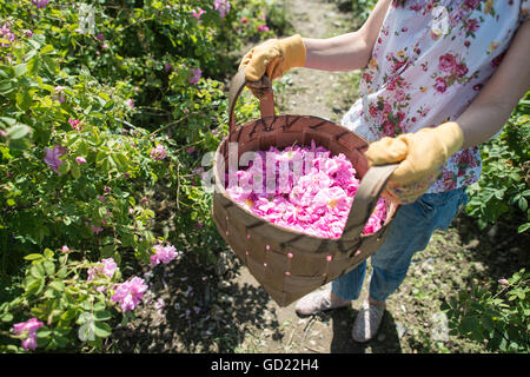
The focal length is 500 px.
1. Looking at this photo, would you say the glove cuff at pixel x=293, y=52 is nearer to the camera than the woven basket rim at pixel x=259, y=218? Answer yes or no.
No
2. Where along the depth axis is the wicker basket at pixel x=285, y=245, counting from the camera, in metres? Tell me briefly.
0.954 m, roughly.
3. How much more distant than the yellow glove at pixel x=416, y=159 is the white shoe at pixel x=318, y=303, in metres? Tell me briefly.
Close to 0.889 m.
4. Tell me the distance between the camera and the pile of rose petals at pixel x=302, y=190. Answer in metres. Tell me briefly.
I'd say 1.158 m.
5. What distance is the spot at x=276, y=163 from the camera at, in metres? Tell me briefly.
I'd say 1.206 m.
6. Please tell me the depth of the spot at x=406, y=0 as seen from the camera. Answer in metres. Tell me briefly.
I'd say 1.166 m.
